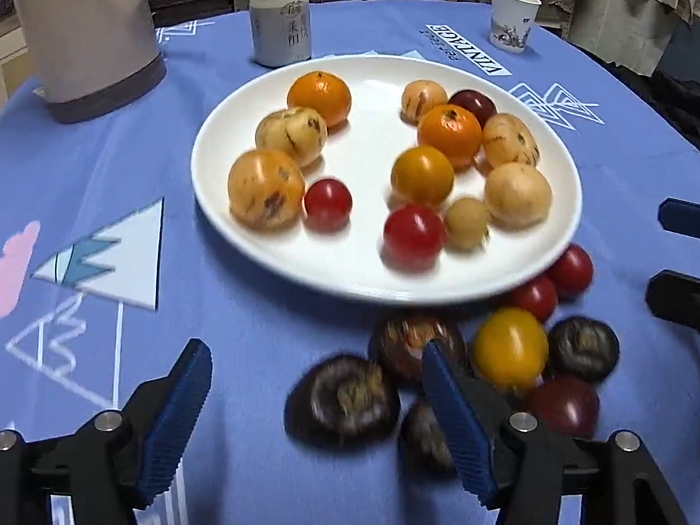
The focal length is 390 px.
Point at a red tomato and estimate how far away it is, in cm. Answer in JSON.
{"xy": [328, 202], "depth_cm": 20.6}
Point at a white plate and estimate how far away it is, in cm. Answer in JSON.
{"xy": [341, 264], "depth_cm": 20.4}
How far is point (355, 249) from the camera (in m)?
0.212
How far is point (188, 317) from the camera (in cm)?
19.6
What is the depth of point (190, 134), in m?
0.311
